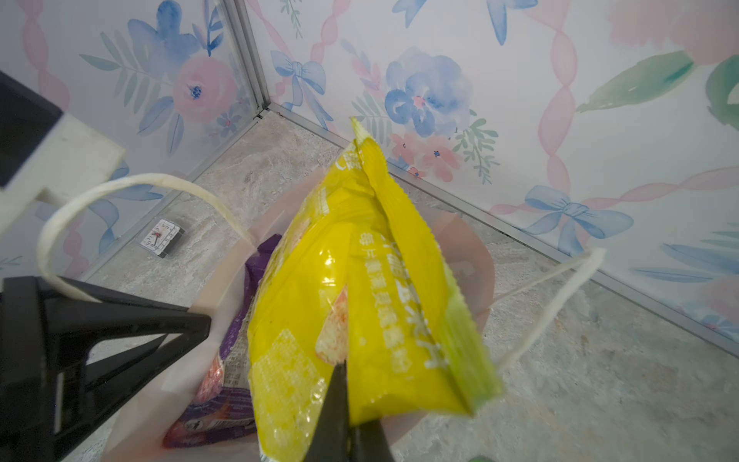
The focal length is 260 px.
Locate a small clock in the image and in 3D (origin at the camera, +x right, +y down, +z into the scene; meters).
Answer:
(162,238), at (-0.321, 0.012, 0.447)

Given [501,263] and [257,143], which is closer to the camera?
[501,263]

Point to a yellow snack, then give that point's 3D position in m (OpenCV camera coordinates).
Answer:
[344,288], at (-0.002, 0.021, 0.101)

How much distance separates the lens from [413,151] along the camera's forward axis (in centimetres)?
52.6

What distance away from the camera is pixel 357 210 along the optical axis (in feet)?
0.38

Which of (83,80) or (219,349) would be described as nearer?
(219,349)

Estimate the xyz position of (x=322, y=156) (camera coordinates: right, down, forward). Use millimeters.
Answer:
(-59, -151, 564)

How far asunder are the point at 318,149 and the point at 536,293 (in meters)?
0.49

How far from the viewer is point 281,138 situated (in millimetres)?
586

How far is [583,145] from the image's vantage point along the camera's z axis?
0.36 m

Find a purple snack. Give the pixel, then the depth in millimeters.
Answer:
[224,400], 180 millimeters

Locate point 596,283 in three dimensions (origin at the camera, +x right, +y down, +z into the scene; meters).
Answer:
(0.431, 0.086, 0.451)

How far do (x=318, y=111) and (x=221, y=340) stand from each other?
20.84 inches

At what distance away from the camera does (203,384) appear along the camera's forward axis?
0.578 feet

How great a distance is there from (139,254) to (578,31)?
2.273 ft

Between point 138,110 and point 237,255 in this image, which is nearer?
point 237,255

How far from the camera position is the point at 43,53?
33.1 centimetres

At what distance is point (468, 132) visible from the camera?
0.44 meters

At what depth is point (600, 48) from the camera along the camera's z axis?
286 millimetres
